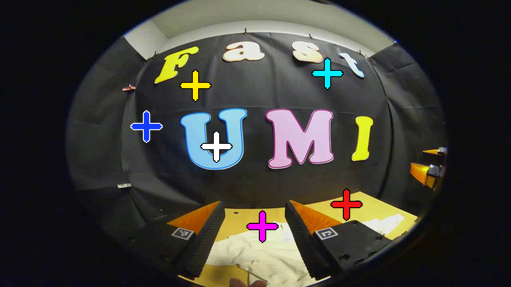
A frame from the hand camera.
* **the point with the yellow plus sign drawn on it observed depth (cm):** 54.7
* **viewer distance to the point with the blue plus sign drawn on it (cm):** 54.7
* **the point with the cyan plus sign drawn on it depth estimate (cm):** 54.8
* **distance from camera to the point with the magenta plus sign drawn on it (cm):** 50.2
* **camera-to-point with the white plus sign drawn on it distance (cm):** 57.8
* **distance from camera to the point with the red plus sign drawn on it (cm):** 53.0
